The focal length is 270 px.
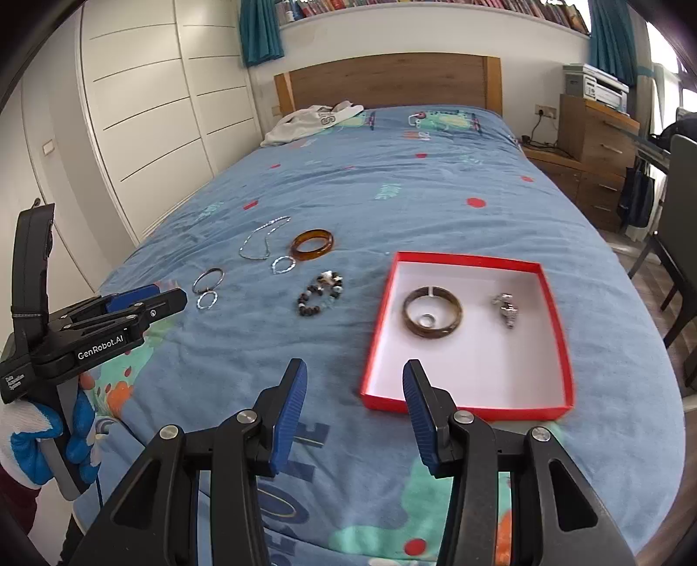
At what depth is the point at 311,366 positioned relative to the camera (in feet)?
0.941

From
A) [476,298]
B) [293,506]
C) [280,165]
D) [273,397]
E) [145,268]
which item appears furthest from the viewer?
[280,165]

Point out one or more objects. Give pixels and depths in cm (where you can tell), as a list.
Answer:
- white garment [312,120]: 128.7 cm
- white floor [475,370]: 25.7 cm
- brown bangle [432,311]
- silver chain [262,240]
- amber bangle [312,245]
- beaded bracelet [318,289]

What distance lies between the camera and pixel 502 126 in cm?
106.7

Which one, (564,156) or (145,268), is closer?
(145,268)

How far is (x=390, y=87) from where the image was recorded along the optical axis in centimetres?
135.4

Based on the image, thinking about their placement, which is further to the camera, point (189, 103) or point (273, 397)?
point (189, 103)

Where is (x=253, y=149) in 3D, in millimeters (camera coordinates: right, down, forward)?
(-800, -1163, 1790)

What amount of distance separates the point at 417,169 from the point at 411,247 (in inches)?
15.98

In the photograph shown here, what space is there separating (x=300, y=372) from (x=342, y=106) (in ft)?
5.356

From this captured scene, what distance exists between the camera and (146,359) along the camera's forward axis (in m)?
0.333

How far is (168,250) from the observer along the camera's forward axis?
578mm

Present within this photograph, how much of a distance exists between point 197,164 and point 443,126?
4.633ft

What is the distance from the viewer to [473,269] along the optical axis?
337 millimetres

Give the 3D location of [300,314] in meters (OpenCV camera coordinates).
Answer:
(-0.070, 0.022, 0.344)

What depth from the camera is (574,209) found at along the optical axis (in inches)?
19.44

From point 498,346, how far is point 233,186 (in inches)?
36.86

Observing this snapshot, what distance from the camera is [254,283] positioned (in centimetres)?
41.1
